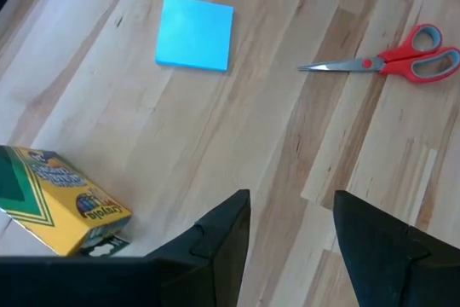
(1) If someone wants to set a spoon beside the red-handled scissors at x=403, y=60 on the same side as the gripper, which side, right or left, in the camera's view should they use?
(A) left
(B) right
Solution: (A)
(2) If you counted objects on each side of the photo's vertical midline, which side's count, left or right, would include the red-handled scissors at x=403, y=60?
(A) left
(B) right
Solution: (B)
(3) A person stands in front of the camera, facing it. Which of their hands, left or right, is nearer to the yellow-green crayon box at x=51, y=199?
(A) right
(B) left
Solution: (A)
